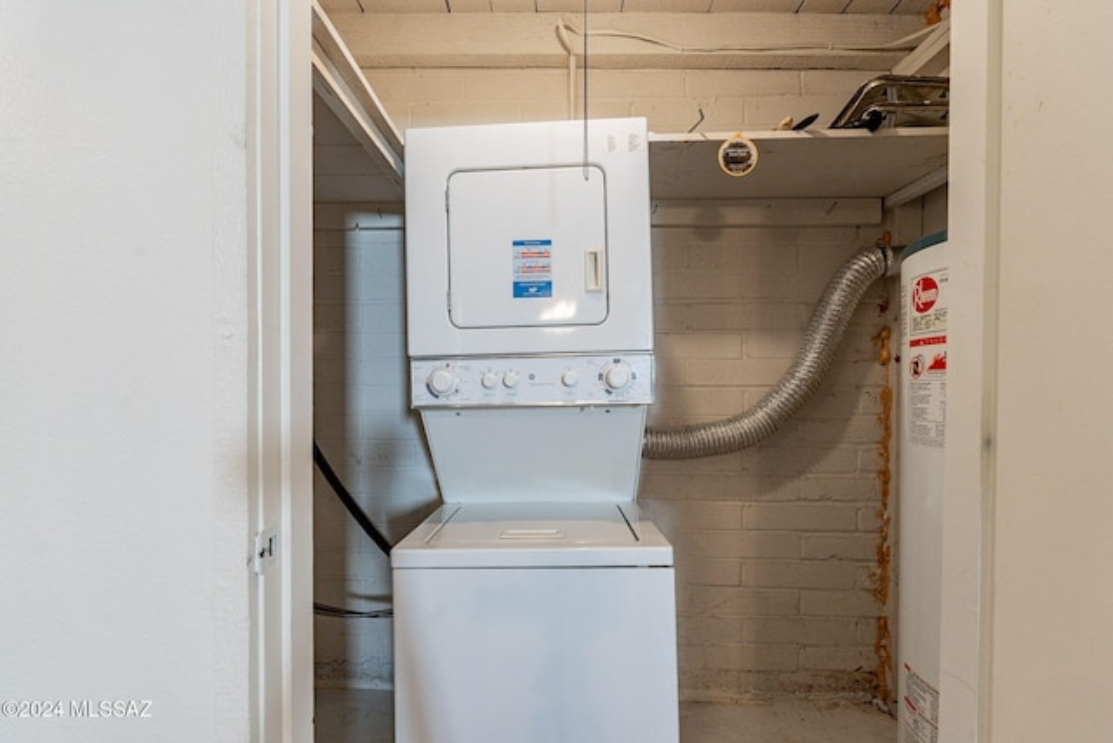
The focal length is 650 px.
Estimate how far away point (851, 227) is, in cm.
207.0
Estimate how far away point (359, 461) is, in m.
2.16
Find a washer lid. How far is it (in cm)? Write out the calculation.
Location: (534, 538)
Edges: (392, 552), (663, 538)
Apparent span = √((663 - 392)² + (552 - 538)²) = 271 px
True span ≈ 61.5 cm
Depth = focal length × true span / apparent span = 650 × 61.5 / 271 = 147.5 cm
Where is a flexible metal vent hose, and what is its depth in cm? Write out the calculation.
Location: (792, 378)
Edges: (647, 458), (891, 263)
Apparent span = √((891 - 647)² + (458 - 263)²) = 312 px
True span ≈ 95.2 cm
Depth = focal length × true span / apparent span = 650 × 95.2 / 312 = 198.3 cm
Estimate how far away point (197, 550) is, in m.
0.87
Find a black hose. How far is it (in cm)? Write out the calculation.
Location: (348, 500)
Edges: (313, 439), (388, 554)
Apparent span = √((388 - 313)² + (554 - 439)²) = 137 px
True span ≈ 43.8 cm
Depth = focal length × true span / apparent span = 650 × 43.8 / 137 = 207.8 cm
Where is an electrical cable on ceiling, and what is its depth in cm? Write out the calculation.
Location: (773, 47)
Edges: (560, 23), (915, 47)
Apparent span = √((915 - 560)² + (47 - 23)²) = 356 px
True span ≈ 106.2 cm
Depth = focal length × true span / apparent span = 650 × 106.2 / 356 = 193.9 cm
